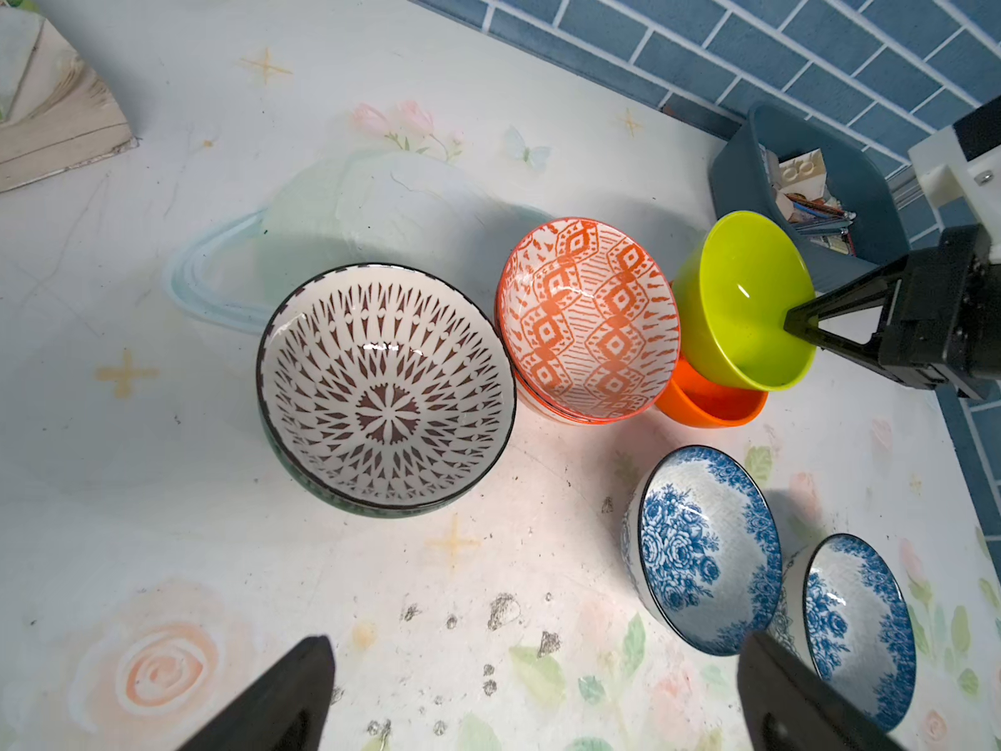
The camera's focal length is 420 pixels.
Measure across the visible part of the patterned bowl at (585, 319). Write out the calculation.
Real size ≈ 11.9 cm
Opposite edges: (552, 221), (626, 418)
Size in the image = √((626 - 552)² + (418 - 221)²) = 210 px
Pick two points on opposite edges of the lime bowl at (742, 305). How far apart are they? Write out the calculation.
Real size ≈ 11.2 cm
Opposite edges: (743, 211), (744, 388)
Size in the image = √((744 - 743)² + (388 - 211)²) = 177 px
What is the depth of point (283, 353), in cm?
18.6
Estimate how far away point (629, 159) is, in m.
0.421
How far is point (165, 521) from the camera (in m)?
0.201
